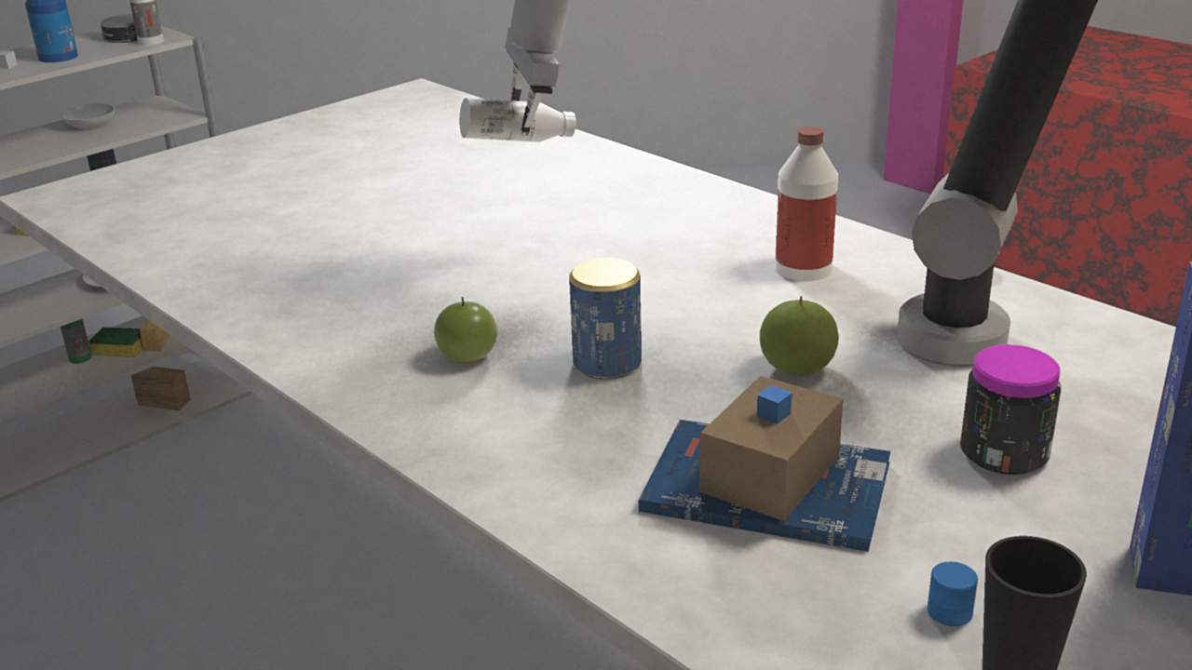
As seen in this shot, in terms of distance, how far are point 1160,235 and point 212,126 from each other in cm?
202.6

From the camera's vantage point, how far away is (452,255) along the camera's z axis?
162.3 centimetres

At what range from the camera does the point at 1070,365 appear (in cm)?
133.3

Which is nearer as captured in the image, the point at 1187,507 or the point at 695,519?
the point at 1187,507

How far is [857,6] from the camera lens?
145.39 inches

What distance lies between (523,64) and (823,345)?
468 millimetres

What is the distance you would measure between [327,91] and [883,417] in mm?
2926

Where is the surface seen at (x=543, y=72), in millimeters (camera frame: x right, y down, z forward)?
(-59, -293, 1415)

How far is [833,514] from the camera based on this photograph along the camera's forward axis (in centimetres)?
109.8

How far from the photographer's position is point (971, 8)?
369.0 centimetres

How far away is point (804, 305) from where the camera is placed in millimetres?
1307

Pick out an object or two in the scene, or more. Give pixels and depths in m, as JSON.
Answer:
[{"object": "jar", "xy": [1010, 408], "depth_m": 1.125}, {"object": "bottle", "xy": [806, 210], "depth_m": 1.483}]

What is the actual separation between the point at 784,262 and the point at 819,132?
0.533 feet

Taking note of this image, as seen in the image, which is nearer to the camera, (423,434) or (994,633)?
(994,633)

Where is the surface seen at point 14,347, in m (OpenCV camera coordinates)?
(-1.389, 0.030, 3.034)

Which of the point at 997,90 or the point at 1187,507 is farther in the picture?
the point at 997,90

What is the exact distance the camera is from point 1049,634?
0.86 metres

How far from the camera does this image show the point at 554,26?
1.42 m
